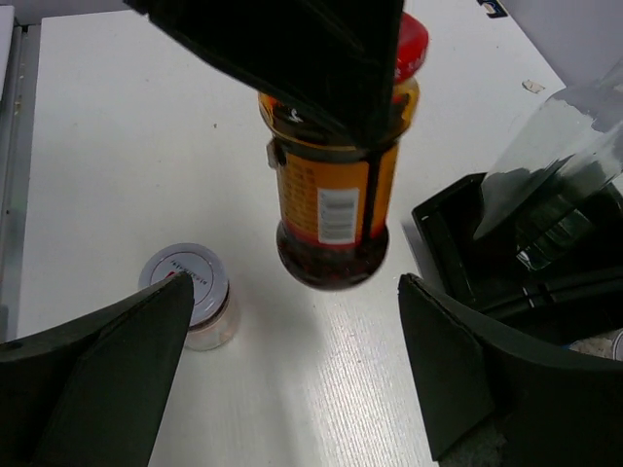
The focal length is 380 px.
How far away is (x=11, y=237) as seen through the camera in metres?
0.38

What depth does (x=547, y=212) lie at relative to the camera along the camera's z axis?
0.967 ft

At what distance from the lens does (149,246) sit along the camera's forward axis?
381mm

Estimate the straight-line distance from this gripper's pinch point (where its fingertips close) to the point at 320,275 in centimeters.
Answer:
4.0

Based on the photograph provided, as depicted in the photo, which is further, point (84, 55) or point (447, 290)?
point (84, 55)

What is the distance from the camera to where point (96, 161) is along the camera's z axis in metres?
0.42

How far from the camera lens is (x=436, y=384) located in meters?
0.11

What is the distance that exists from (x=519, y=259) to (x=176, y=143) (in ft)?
1.30

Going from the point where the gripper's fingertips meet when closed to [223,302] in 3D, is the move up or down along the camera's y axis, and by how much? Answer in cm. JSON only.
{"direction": "down", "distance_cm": 2.9}

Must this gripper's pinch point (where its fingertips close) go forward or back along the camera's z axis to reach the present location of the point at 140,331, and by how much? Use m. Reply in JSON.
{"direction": "back", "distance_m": 0.045}

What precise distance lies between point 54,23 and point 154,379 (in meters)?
0.62

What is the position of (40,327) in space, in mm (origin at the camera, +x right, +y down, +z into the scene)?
(-243, 79, 337)

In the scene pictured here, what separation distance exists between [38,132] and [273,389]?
396 millimetres

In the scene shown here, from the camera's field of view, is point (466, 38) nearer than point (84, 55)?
No

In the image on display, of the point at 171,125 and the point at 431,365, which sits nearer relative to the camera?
the point at 431,365

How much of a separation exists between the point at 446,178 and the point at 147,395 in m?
0.41

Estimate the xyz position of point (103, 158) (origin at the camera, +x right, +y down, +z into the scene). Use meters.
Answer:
(-0.235, -0.092, 0.427)

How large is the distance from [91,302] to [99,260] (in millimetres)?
43

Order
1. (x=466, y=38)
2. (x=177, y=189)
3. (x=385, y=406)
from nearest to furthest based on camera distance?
(x=385, y=406) < (x=177, y=189) < (x=466, y=38)

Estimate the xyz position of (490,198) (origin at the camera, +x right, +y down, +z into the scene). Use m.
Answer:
(0.147, -0.033, 0.313)

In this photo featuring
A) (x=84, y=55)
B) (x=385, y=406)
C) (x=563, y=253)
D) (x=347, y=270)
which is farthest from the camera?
(x=84, y=55)

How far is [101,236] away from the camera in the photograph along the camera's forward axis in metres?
0.38

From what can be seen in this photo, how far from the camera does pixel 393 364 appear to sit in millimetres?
343

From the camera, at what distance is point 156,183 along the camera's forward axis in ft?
1.36

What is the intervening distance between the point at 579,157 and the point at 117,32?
57.8 centimetres

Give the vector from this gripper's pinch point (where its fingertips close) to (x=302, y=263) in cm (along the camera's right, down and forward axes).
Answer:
(0.2, -0.5, 3.7)

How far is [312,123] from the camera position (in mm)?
125
